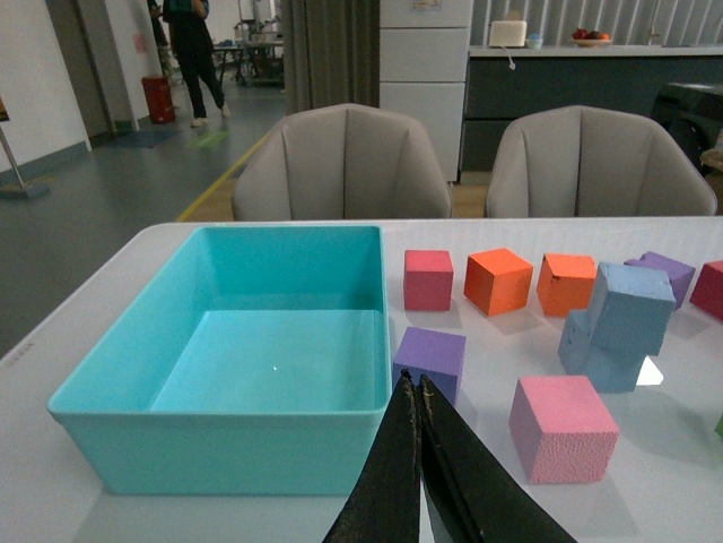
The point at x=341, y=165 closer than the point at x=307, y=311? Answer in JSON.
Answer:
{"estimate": false}
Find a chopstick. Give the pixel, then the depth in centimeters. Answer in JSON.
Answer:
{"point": null, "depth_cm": null}
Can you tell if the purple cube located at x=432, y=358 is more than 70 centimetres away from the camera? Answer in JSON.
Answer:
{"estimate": false}
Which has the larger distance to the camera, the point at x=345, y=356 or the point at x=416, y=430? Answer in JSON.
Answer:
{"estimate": "point at x=345, y=356"}
